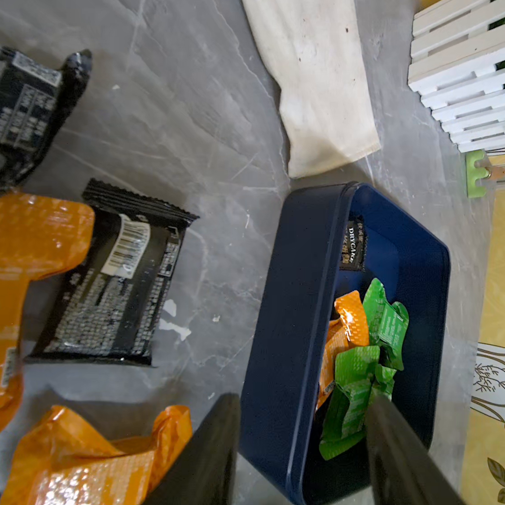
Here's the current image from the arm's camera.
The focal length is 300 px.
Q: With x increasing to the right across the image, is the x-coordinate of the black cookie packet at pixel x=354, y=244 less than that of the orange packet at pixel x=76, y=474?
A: no
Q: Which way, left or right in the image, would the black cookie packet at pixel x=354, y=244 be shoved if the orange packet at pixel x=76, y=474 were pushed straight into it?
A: right
